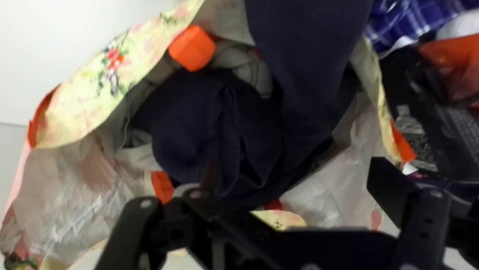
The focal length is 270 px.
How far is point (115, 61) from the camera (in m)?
0.277
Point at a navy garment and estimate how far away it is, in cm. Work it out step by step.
Position in the image: (210, 122)
Edges: (156, 90), (269, 175)
Apparent span = sqrt((269 - 156)**2 + (175 - 90)**2) = 141 px
True span ~ 20.6 cm
Depth = focal length * true span / apparent span = 270 * 20.6 / 141 = 39.4 cm
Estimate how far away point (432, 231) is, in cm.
8.6
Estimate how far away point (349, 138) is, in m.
0.472
